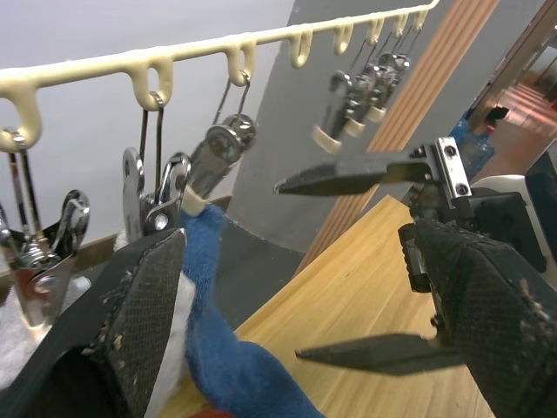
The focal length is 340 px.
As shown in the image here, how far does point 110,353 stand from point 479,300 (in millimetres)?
75

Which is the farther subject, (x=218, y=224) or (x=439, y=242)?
(x=218, y=224)

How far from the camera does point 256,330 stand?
316 millimetres

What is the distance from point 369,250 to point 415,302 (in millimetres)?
92

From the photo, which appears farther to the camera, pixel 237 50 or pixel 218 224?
pixel 218 224

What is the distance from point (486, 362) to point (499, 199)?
0.087 meters

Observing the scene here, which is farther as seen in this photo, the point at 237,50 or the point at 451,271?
the point at 237,50

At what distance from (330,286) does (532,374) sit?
33.5 centimetres

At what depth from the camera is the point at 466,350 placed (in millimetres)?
79

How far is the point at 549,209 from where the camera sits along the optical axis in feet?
0.435

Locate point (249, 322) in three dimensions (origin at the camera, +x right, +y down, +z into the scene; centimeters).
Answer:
(-2.6, 10.8, 32.1)

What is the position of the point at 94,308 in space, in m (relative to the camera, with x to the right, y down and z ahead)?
(-0.034, 0.019, 0.064)

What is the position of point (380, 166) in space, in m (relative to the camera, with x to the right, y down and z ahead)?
(0.050, -0.019, 0.163)

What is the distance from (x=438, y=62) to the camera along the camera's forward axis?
423 mm

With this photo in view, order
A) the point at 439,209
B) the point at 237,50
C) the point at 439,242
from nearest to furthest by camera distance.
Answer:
the point at 439,242 < the point at 237,50 < the point at 439,209

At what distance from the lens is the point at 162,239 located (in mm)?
89

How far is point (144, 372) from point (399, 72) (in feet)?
0.699

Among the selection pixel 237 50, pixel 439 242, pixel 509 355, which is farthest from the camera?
pixel 237 50

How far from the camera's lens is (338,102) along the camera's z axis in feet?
0.577

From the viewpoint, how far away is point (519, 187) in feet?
0.479

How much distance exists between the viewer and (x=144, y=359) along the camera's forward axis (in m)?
0.072

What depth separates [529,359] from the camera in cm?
6.1

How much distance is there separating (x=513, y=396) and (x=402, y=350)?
8.1 cm
